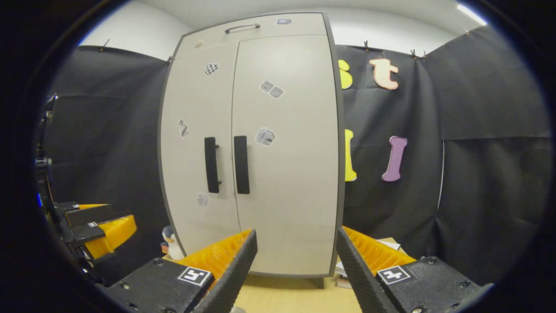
Prompt: 400 millimeters: is the spot at (403, 175) farther than that from the camera?
Response: Yes.

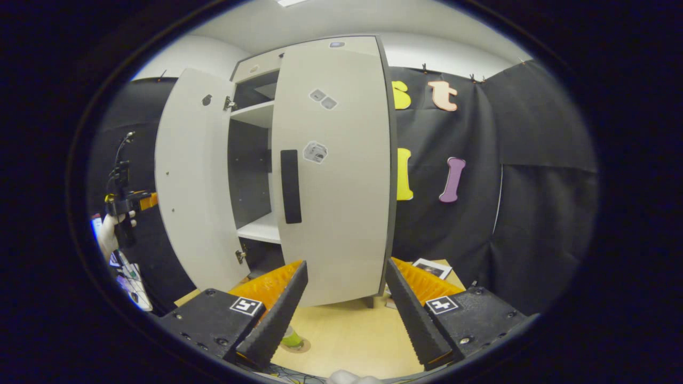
Prompt: 290 millimeters: is the spot at (363, 218) farther than that from the camera?
Response: Yes.

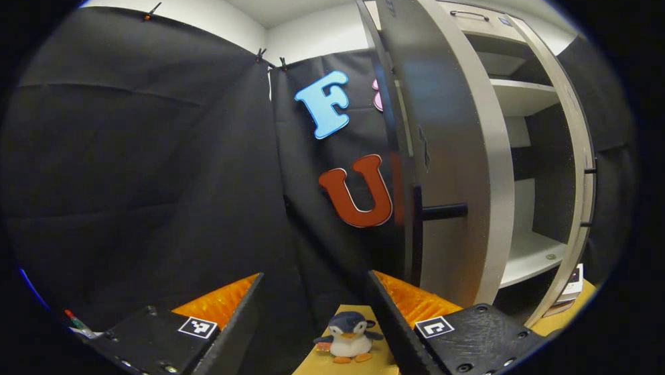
Prompt: 150 millimeters: is the spot at (426, 296) farther than that from the camera?
Response: No.

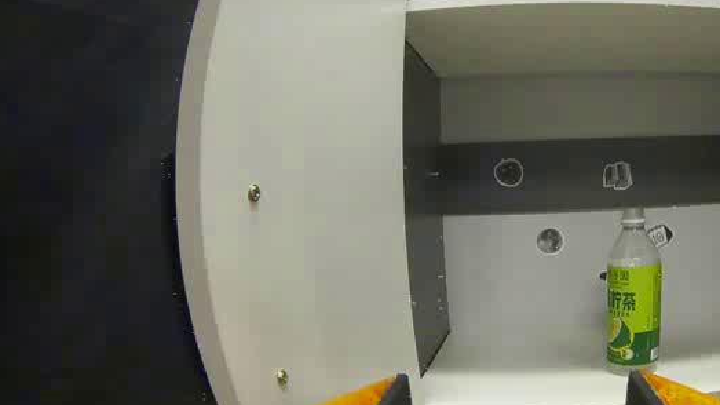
Prompt: 74 millimeters: is the spot at (222, 86) farther than that from the camera?
Response: Yes.

